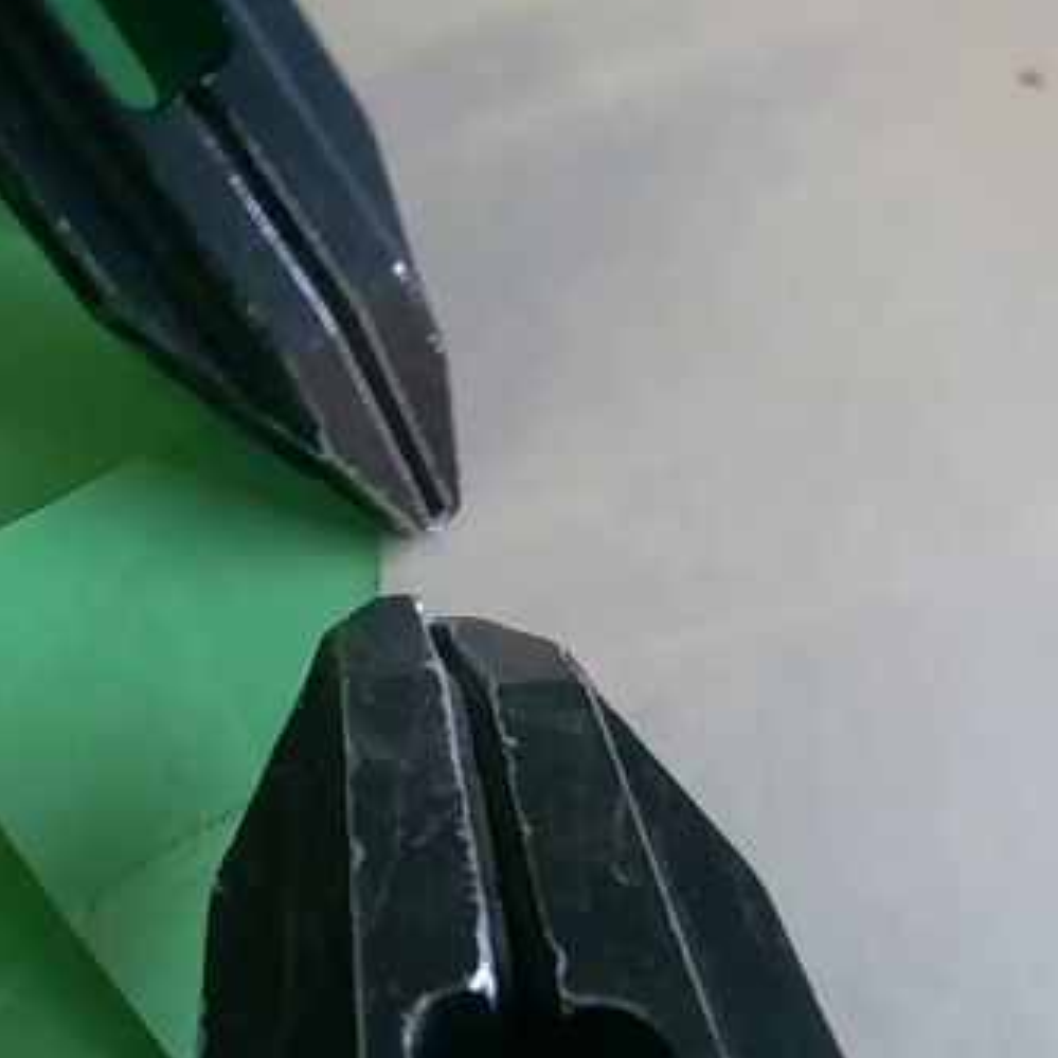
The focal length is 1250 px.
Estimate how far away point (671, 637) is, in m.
0.136
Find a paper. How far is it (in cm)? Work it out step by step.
Location: (112, 703)
Edge pixels: (17, 845), (372, 582)
Apparent size = √((372 - 17)² + (845 - 582)²) = 442 px
True size ≈ 4.4 cm
Distance from the camera = focal length × true size / apparent size = 1250 × 4.4 / 442 = 12.4 cm
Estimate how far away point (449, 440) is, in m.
0.129
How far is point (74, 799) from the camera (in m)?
0.111
